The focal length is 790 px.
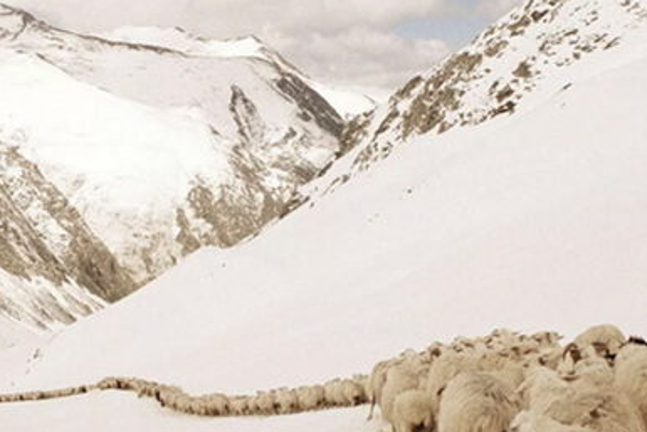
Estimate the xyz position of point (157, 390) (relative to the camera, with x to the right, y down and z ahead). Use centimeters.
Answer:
(-342, 363, 1629)

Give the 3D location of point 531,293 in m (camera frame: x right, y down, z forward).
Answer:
(3.42, 1.28, 12.87)

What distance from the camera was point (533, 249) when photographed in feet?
47.1

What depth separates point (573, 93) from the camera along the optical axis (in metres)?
24.4

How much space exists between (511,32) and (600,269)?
137ft

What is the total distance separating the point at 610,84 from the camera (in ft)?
72.9

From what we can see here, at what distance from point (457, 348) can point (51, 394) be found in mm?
18563

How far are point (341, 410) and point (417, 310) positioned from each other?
452 cm

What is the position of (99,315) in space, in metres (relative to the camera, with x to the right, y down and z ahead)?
(-9.99, 4.50, 35.62)

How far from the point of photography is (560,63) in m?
41.1

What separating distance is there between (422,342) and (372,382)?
4.80 m

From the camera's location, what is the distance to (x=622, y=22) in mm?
40913

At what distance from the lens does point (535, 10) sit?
51.6m

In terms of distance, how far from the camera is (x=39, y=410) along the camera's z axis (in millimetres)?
20601

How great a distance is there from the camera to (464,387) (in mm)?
6023

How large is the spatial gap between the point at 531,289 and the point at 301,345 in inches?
208

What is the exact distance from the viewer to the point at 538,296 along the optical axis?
12.6m
